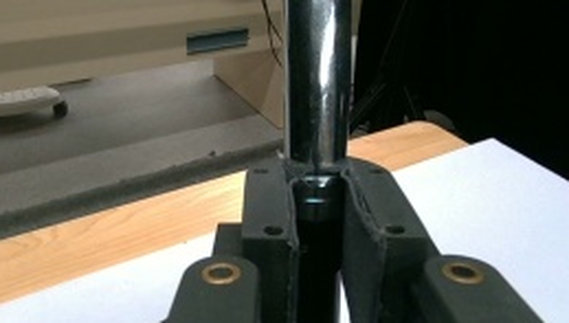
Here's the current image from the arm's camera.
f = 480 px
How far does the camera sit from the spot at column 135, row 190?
about 1.45 m
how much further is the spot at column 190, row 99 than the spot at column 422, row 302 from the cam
about 1.91 m
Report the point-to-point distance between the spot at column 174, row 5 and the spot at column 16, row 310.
about 1.19 m
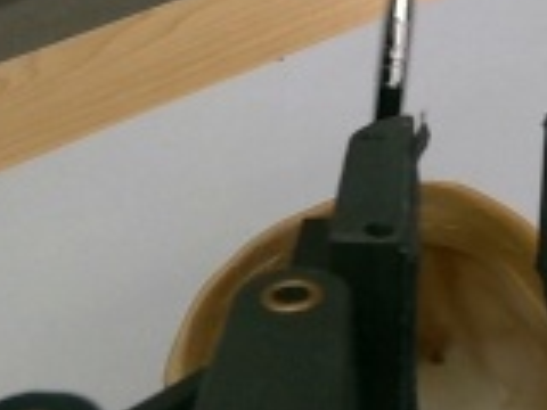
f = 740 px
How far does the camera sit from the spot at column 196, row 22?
about 0.37 m
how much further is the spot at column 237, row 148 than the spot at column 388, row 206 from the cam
about 0.19 m
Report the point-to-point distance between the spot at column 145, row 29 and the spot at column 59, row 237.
about 0.14 m
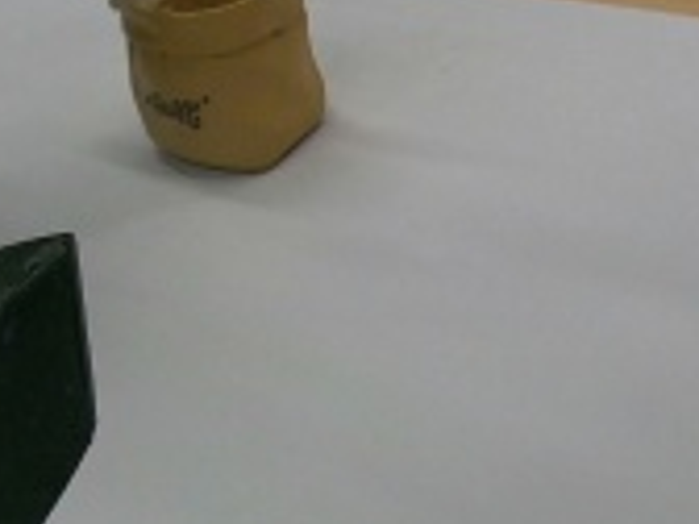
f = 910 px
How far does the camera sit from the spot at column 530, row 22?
about 0.46 m
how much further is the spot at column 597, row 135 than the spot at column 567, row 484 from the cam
about 0.13 m
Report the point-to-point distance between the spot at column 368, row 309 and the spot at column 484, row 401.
about 0.06 m
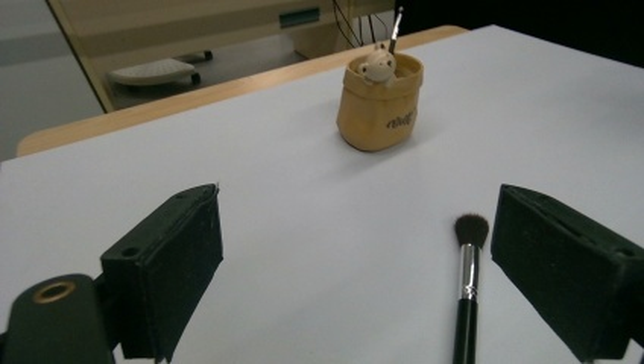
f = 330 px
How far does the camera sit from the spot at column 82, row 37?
about 1.15 m
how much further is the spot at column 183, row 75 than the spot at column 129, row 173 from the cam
about 1.45 m
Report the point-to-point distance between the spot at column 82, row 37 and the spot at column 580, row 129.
about 1.45 m
